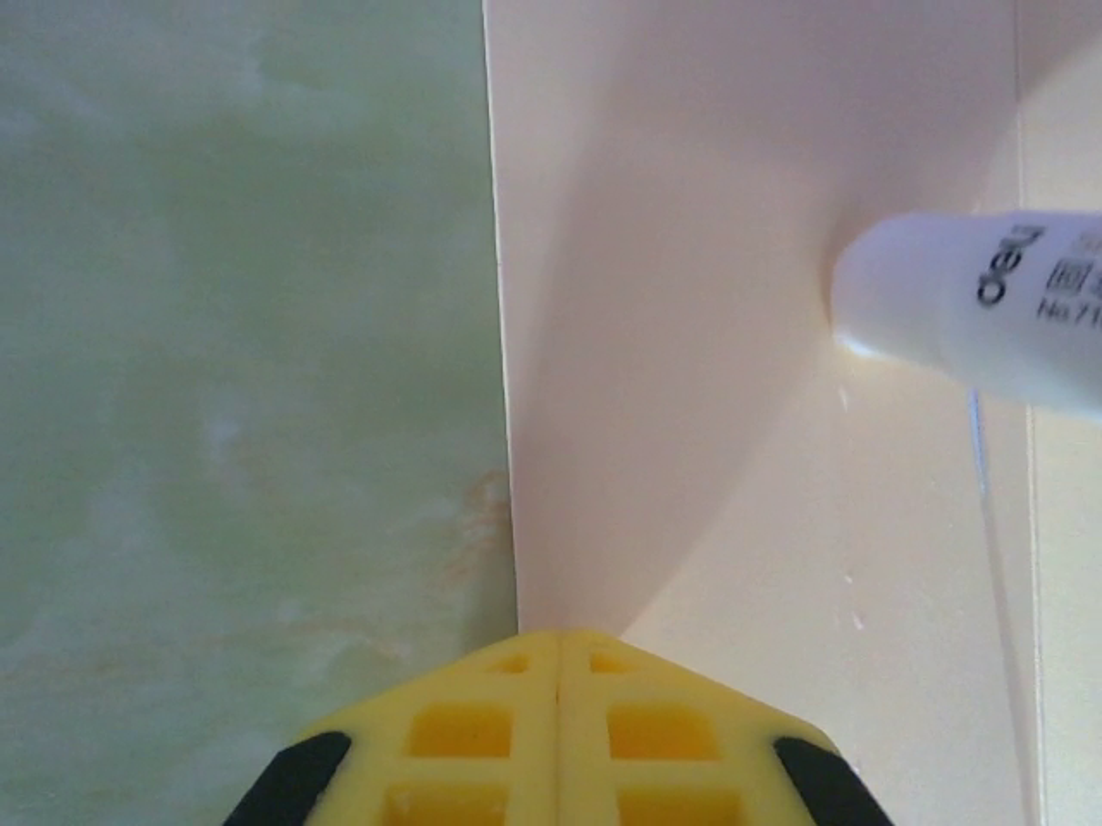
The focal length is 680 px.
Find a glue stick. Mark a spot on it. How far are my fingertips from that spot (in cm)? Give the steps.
Where the fingertips would meet: at (558, 624), depth ≈ 9.5 cm
Glue stick: at (982, 308), depth ≈ 8.7 cm
Ahead = object depth - fingertip depth = 8.7 - 9.5 = -0.8 cm
Right of the fingertips ≈ 5.5 cm
Down from the fingertips ≈ -4.3 cm
Total distance = sqrt(ahead^2 + right^2 + down^2) = sqrt((-0.8)^2 + 5.5^2 + (-4.3)^2) = 7.0 cm
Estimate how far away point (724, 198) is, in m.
0.103
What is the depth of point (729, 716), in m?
0.068
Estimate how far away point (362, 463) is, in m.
0.085
